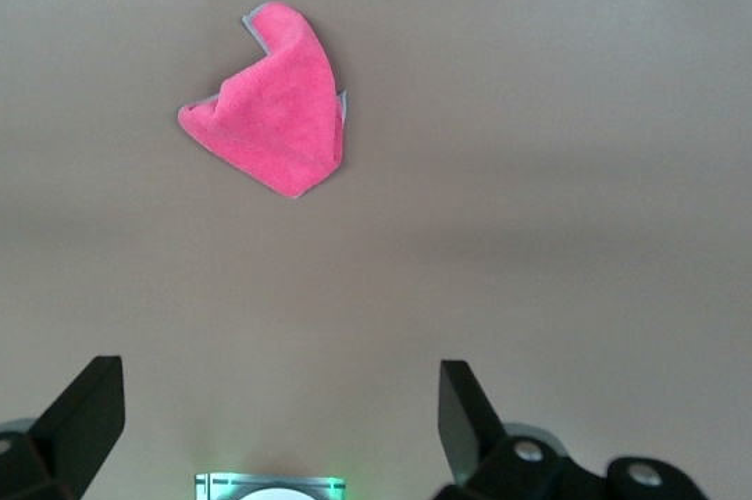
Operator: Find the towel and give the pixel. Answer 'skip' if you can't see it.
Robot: (270, 104)
